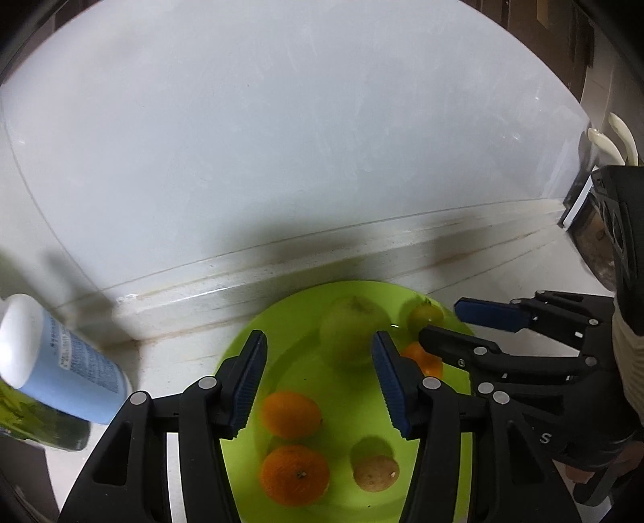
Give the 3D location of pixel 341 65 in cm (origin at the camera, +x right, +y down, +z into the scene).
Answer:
(1.1, -10.4, 9.1)

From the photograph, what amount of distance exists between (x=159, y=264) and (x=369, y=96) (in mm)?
173

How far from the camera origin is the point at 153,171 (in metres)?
0.101

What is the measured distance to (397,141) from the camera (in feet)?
0.451

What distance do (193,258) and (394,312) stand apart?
159mm

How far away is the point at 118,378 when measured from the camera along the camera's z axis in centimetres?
13.3

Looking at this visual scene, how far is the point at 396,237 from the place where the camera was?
0.665ft

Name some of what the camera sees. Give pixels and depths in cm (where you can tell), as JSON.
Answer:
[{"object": "stepped ledge", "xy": [322, 262], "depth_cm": 18.9}, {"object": "small brown fruit", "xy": [376, 473], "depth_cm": 10.7}, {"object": "white cap", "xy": [18, 340]}, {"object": "yellow-green persimmon-like fruit", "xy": [425, 316], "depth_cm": 17.6}, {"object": "lime-green plate", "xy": [282, 346], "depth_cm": 17.5}, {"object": "green apple", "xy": [350, 330]}]

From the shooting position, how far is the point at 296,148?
12.4 centimetres

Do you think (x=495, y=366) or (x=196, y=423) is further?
(x=495, y=366)

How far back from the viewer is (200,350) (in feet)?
0.603

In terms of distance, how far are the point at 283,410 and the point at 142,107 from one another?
0.179 meters

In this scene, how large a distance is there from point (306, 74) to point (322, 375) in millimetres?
189

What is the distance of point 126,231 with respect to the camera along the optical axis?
0.119 m

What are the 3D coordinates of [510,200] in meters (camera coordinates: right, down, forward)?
(0.244, -0.093, 0.234)

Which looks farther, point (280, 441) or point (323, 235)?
point (323, 235)

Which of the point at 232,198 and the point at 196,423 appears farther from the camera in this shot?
the point at 232,198

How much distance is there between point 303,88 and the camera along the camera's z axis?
9.7 centimetres
